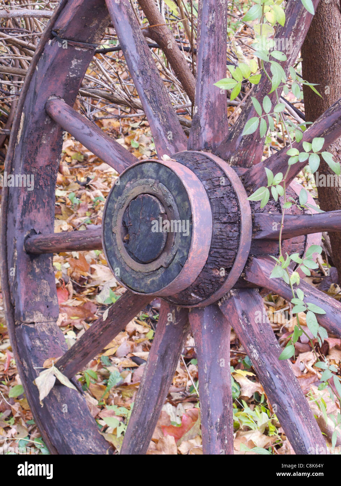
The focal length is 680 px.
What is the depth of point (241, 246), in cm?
101.4
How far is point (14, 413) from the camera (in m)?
1.410
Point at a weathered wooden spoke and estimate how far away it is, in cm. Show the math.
Location: (272, 369)
Edge pixels: (232, 290), (313, 449)
Size in pixels = √((313 - 232)² + (449 - 290)²) = 178 px
Actual size ≈ 26.8 cm
Distance = focal length · actual size / size in pixels = 680 · 26.8 / 178 = 102.4 cm
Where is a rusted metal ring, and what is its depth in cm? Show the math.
Location: (243, 232)
Edge pixels: (219, 299), (232, 168)
Size in pixels = √((232 - 219)² + (299 - 168)²) = 132 px
Actual size ≈ 19.8 cm
Distance = focal length · actual size / size in pixels = 680 · 19.8 / 132 = 102.0 cm
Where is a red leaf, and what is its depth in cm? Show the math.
Location: (184, 426)
Edge pixels: (165, 435), (198, 412)
Size in pixels = √((198 - 165)² + (435 - 412)²) = 40 px
Actual size ≈ 8.0 cm
Distance = focal length · actual size / size in pixels = 680 · 8.0 / 40 = 136.0 cm
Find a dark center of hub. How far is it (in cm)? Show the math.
Location: (144, 228)
Edge pixels: (143, 263), (144, 194)
Size in pixels = √((144 - 143)² + (263 - 194)²) = 69 px
Actual size ≈ 10.4 cm
Distance = focal length · actual size / size in pixels = 680 · 10.4 / 69 = 102.5 cm
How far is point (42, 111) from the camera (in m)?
1.317
